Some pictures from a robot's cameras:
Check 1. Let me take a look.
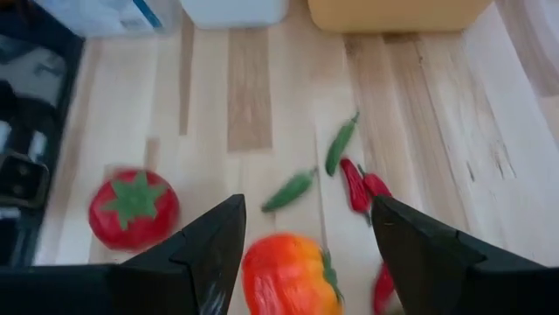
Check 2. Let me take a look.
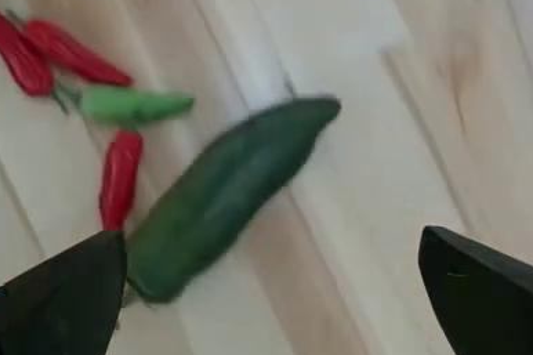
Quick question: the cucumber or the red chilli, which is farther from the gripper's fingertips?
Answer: The red chilli
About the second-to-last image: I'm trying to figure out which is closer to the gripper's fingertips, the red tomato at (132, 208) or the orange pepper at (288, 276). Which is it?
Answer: The orange pepper
